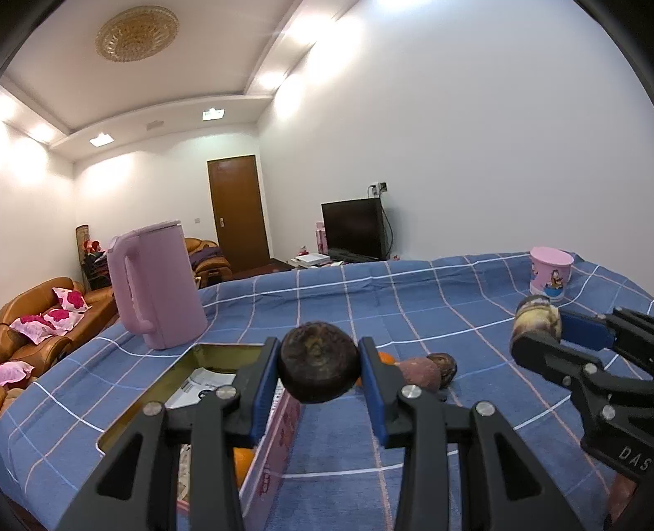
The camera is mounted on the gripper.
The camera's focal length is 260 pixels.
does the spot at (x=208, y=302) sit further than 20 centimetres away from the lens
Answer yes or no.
Yes
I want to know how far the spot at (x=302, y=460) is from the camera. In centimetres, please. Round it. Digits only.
16
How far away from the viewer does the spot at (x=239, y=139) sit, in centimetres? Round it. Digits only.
401
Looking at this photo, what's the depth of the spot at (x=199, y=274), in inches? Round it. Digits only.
116
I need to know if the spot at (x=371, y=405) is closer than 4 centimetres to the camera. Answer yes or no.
No
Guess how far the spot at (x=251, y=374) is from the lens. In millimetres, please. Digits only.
86
